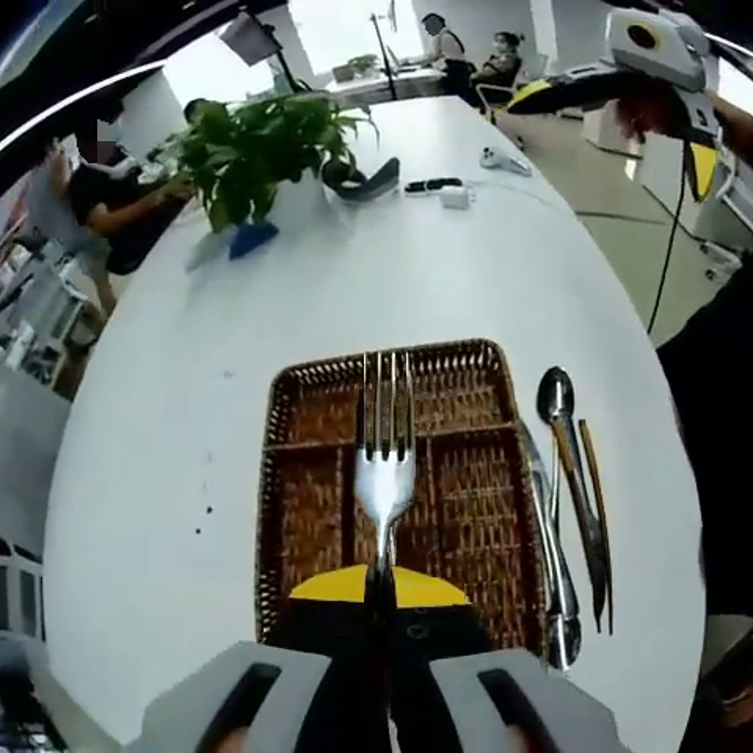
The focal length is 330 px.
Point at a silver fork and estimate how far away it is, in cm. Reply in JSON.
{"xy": [386, 454], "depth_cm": 13.3}
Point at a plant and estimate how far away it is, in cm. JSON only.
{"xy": [240, 152], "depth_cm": 38.3}
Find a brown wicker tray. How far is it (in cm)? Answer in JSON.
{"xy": [466, 532], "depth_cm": 29.1}
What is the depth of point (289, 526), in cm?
32.7
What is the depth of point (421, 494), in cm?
31.4
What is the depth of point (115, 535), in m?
0.376
